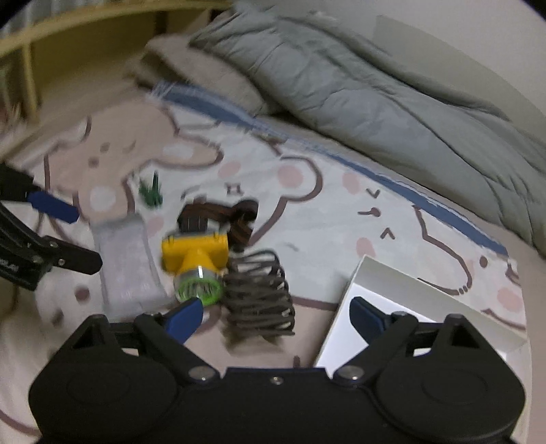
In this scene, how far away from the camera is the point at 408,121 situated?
0.527 meters

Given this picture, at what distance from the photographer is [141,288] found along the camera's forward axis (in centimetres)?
23.2

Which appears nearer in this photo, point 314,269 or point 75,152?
point 314,269

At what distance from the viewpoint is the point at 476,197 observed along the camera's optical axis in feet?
1.607

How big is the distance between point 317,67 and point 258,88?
0.551 feet

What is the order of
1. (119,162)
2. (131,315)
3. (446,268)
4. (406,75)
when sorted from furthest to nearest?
(406,75) → (119,162) → (446,268) → (131,315)

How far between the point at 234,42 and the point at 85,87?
558 millimetres

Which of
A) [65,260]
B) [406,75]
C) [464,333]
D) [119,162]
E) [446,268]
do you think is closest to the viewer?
[464,333]

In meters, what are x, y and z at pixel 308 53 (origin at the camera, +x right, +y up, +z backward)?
(0.082, 0.506, -0.561)

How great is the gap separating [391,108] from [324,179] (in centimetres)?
34.3

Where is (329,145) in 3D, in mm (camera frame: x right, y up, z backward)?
(124, 224, -582)

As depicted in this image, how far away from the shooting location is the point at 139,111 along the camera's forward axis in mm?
481

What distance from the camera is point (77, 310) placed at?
0.207m

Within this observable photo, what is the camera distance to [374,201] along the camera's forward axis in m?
0.402

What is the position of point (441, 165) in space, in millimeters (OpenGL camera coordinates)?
(392, 174, -504)

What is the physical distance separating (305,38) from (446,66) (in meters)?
0.604

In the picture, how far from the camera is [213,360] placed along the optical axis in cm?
21.7

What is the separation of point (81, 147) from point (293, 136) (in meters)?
0.482

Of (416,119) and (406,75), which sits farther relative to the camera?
(406,75)

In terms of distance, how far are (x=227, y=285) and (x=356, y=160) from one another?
1.495 ft

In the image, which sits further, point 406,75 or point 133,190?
point 406,75

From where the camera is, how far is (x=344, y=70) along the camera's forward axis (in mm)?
592

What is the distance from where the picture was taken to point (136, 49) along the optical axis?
72.1 cm
